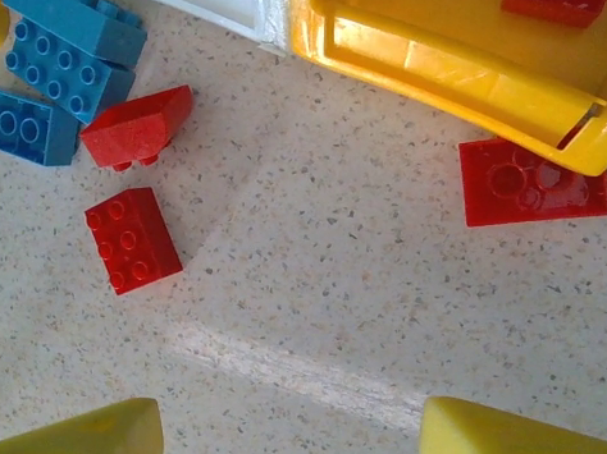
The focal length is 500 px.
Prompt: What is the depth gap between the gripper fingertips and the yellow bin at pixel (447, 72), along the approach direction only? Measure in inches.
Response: Approximately 4 inches

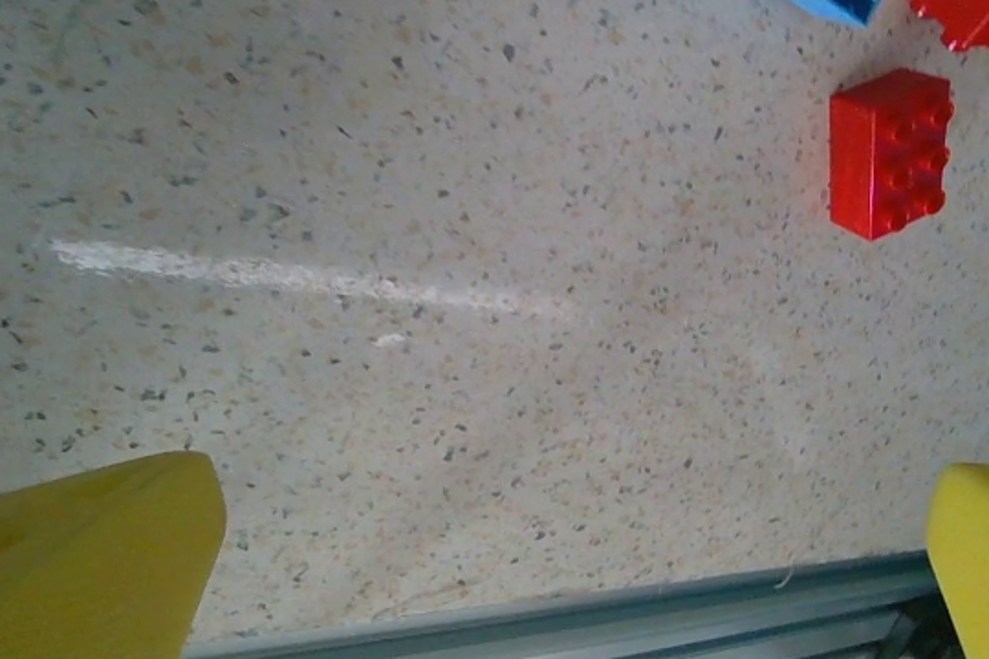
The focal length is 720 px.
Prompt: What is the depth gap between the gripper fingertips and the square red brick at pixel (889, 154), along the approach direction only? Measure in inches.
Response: Approximately 6 inches

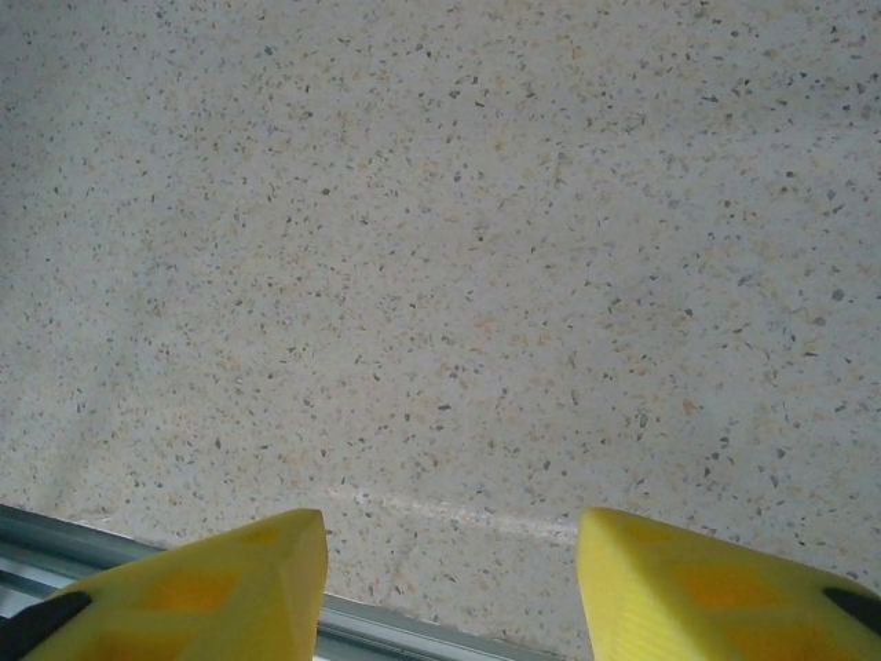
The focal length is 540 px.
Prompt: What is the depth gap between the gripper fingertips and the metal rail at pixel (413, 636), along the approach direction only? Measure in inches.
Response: Approximately 4 inches

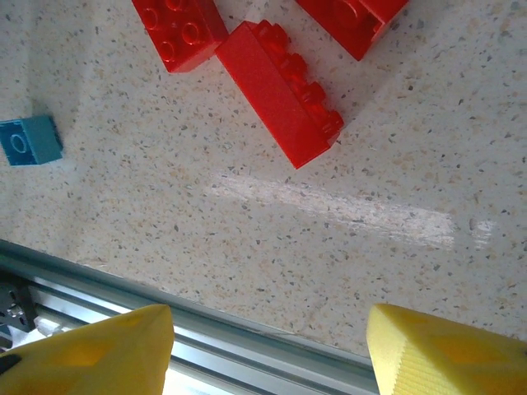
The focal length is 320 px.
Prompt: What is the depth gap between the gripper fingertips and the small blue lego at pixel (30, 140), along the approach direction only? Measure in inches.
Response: Approximately 6 inches

